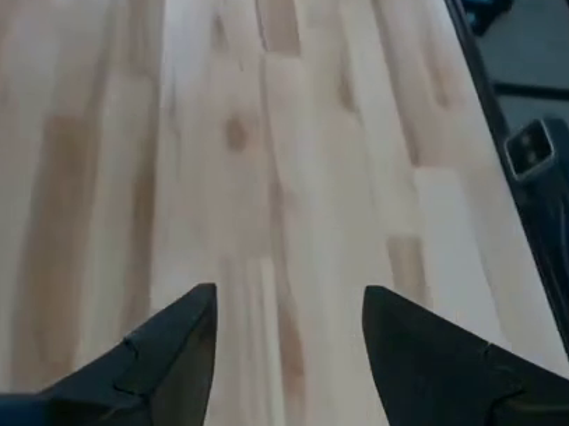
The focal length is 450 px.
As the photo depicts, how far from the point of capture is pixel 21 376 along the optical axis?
26.2 centimetres

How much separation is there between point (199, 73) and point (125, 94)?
0.226 feet

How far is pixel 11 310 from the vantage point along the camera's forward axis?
27.7 centimetres

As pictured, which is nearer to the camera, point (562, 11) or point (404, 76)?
point (404, 76)

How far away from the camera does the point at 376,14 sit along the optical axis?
0.50 meters

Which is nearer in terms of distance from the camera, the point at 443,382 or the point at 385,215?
the point at 443,382

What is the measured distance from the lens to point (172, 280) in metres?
0.31

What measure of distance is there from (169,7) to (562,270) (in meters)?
0.42

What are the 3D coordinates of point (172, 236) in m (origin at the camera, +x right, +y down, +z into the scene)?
(-0.082, 0.018, 0.327)

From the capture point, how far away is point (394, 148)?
1.367 feet

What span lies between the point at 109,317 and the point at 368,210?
217 mm

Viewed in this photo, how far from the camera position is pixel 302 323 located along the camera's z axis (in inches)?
12.64

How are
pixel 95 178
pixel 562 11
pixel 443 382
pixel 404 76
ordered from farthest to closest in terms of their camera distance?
pixel 562 11 > pixel 404 76 > pixel 95 178 > pixel 443 382

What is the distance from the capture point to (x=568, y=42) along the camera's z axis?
211.1 cm

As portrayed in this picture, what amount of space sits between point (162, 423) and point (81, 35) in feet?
1.36

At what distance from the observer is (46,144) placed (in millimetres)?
336

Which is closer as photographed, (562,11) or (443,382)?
(443,382)

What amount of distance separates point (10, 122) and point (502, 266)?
16.18 inches

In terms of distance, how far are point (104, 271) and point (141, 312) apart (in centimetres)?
3.9

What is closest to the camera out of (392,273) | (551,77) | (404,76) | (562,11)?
(392,273)

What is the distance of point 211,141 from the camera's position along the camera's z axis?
373 mm

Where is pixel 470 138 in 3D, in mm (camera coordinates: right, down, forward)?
(176, -70, 444)

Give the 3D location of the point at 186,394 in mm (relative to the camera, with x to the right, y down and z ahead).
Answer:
(-16, 30, 73)
